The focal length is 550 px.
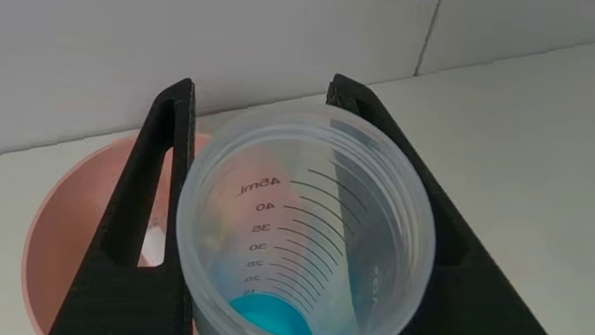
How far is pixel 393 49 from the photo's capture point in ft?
1.431

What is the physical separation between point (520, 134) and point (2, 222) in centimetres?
40.0

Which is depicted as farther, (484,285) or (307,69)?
(307,69)

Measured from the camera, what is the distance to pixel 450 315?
0.249 feet

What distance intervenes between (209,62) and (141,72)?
49 mm

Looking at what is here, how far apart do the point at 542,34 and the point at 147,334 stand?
48.0 cm

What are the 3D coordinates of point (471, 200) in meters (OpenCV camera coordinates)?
(0.122, 0.022, 0.421)

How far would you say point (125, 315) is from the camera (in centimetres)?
7.1

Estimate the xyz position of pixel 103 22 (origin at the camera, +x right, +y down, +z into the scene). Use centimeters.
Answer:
(-12.2, -9.1, 32.6)

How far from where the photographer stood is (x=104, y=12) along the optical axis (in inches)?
12.60

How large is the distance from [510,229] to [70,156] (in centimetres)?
32.5

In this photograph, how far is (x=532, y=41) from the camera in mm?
482

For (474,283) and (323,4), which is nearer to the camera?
(474,283)

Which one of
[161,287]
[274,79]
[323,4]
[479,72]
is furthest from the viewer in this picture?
[479,72]

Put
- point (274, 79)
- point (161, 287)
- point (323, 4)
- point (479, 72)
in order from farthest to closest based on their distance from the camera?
1. point (479, 72)
2. point (274, 79)
3. point (323, 4)
4. point (161, 287)

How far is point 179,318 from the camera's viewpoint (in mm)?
72

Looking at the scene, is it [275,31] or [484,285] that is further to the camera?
[275,31]

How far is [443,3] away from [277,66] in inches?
5.04

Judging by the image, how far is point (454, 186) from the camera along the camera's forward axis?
427 mm

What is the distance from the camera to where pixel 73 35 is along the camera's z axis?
32.7 cm

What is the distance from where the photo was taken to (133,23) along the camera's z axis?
13.13 inches

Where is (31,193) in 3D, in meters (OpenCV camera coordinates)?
(-0.200, 0.021, 0.392)

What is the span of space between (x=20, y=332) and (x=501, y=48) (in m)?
0.426
